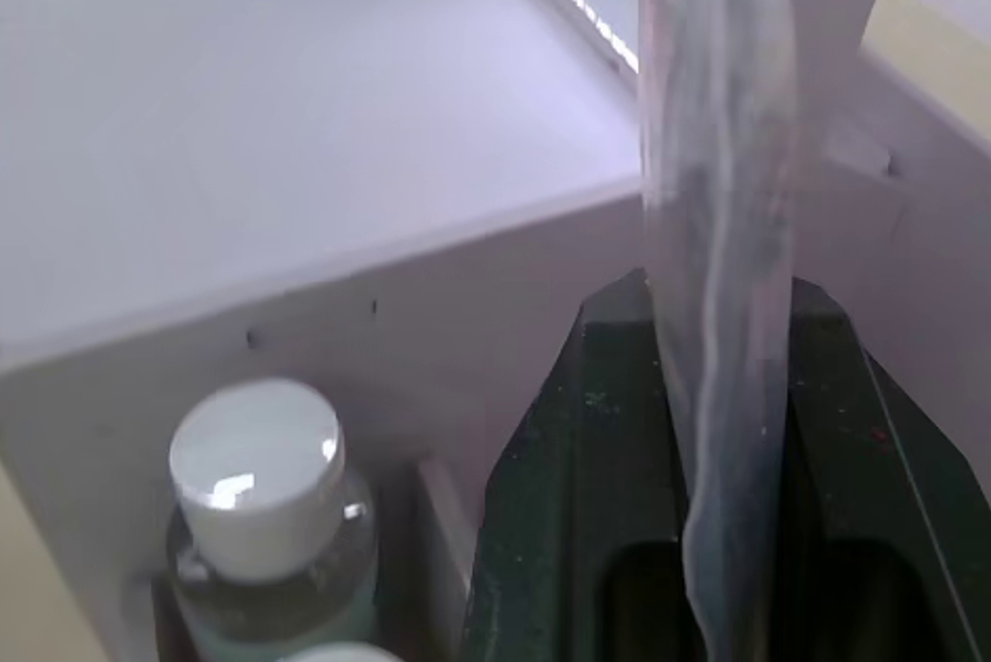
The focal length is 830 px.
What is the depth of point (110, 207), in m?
0.14
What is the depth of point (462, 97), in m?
0.18
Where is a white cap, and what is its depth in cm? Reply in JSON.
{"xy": [257, 454], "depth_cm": 12.2}
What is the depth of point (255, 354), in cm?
13.4
